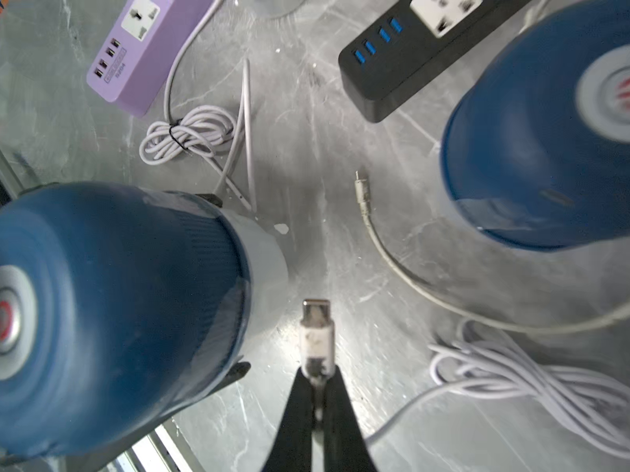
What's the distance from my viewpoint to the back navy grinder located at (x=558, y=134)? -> About 8.8 cm.
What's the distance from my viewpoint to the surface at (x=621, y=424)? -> About 16.9 cm.
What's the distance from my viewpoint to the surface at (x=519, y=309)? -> About 18.5 cm.
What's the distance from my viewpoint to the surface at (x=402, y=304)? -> About 20.2 cm.
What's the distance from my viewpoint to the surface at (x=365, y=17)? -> About 22.2 cm.
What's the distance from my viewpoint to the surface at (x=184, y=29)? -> About 25.2 cm.
